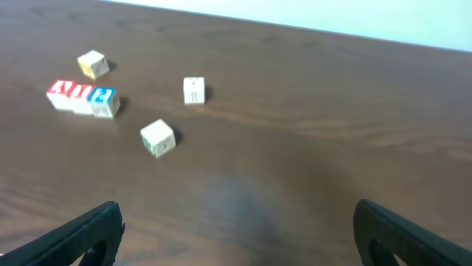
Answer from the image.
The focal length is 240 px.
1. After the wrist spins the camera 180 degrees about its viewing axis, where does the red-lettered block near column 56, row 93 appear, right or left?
right
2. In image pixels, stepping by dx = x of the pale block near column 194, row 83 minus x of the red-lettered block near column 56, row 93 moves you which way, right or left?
right
